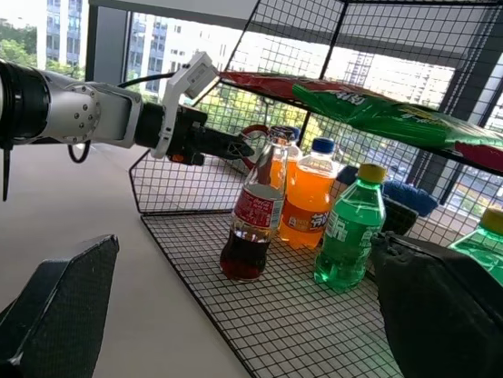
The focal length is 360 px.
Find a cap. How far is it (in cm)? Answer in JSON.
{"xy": [372, 174], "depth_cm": 38.8}
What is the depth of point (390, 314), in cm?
8.8
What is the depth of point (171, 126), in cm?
37.8
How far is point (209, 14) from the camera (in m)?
1.07
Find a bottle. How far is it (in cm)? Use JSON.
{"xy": [359, 213], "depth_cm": 38.7}
